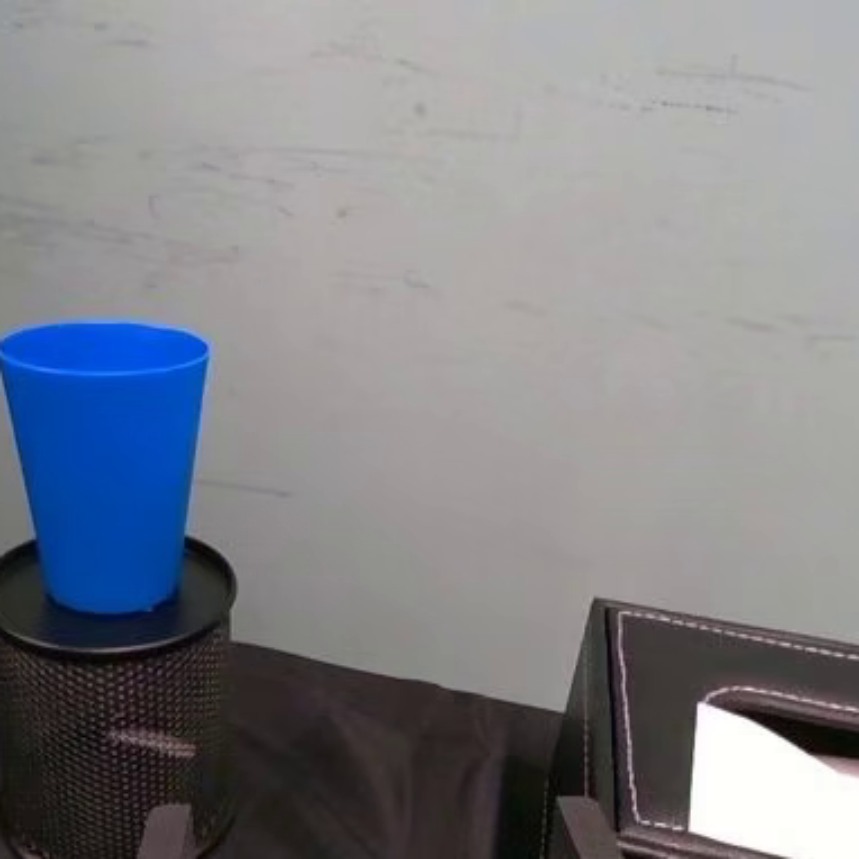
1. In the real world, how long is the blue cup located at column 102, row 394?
~96 mm
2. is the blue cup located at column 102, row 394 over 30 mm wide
yes
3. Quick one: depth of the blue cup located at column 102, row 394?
~241 mm
